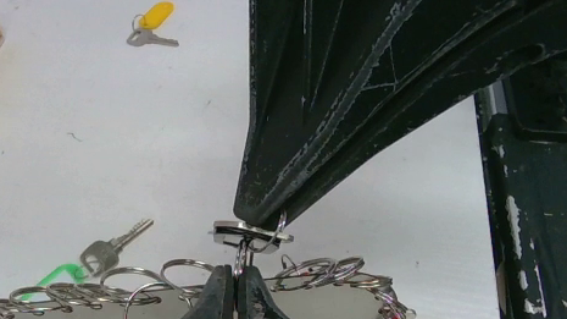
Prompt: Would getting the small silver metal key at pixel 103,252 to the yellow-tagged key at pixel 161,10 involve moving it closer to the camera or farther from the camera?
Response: farther

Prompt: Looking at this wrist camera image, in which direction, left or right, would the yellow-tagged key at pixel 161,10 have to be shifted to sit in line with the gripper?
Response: right

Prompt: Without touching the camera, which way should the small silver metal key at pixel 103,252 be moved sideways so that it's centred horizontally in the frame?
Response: right

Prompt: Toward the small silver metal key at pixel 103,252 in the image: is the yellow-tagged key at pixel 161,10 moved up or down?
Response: down

